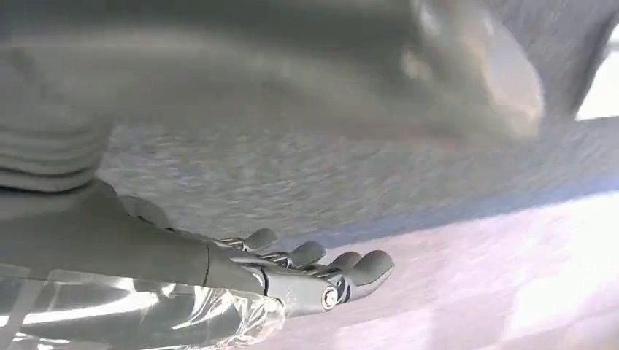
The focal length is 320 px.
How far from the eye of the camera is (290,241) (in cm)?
104.1

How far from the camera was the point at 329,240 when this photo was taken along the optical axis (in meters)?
1.09

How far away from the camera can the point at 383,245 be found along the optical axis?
1187 millimetres

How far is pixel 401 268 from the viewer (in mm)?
1287

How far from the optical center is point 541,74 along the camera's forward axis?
1.00 m
